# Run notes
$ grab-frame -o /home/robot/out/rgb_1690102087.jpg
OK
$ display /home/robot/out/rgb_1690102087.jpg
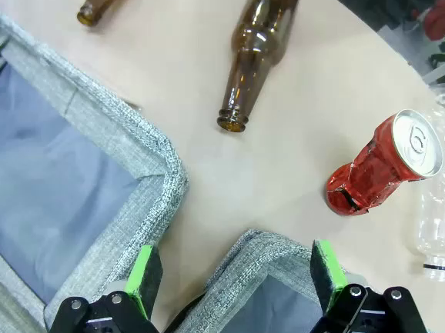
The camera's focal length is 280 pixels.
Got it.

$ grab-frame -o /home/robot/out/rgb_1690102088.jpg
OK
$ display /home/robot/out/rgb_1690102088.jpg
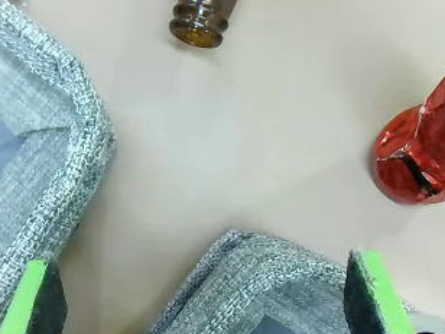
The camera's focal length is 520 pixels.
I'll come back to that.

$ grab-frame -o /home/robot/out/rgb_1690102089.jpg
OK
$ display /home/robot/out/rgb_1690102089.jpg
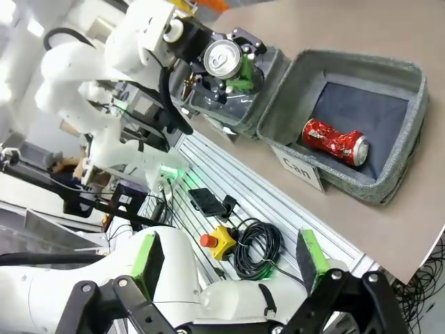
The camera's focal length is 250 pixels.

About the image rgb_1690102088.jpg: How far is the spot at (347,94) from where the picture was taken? 27.7cm
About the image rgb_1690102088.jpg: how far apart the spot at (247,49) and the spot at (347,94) 6.0cm
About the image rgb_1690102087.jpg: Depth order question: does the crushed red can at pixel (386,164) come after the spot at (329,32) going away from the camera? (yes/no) No
